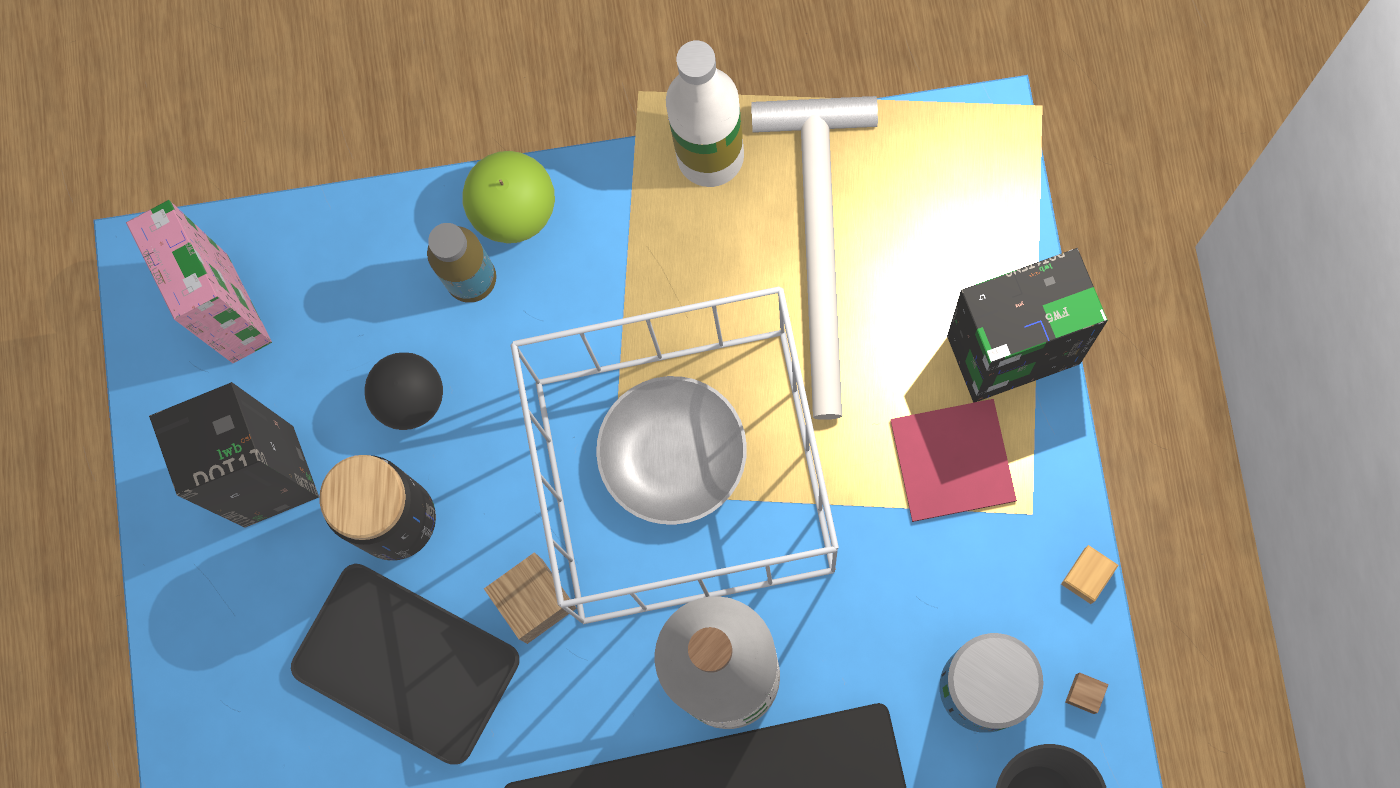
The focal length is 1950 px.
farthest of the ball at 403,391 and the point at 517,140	the point at 517,140
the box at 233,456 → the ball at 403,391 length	0.18 m
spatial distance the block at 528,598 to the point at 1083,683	0.46 m
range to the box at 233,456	1.51 m
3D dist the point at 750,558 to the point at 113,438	0.57 m
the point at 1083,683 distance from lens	1.60 m
